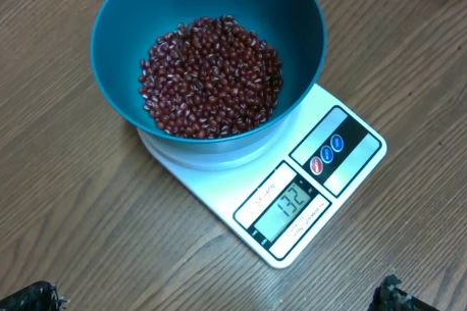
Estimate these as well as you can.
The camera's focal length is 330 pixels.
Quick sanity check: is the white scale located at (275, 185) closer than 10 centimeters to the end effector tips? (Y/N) N
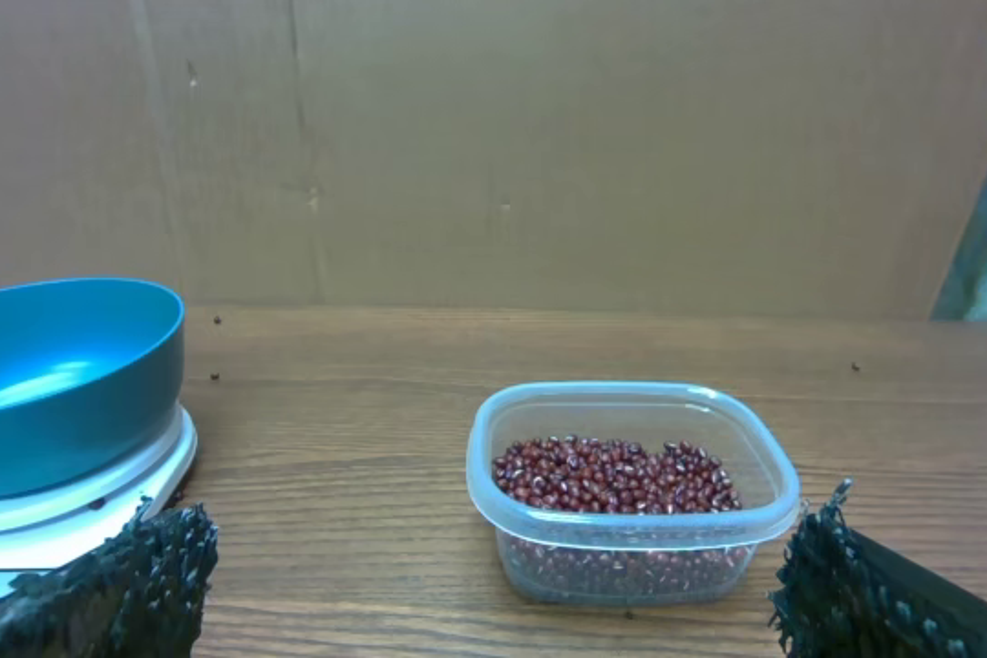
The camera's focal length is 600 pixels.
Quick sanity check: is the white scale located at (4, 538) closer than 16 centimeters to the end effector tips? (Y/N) N
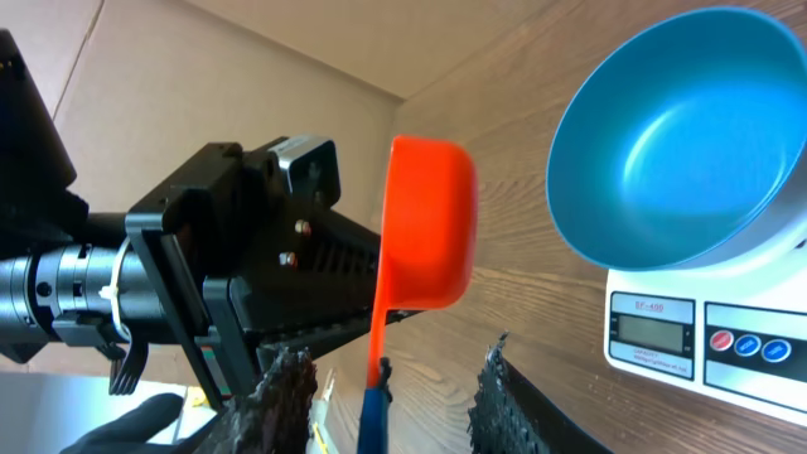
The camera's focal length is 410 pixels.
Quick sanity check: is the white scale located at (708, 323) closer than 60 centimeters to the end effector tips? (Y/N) Y
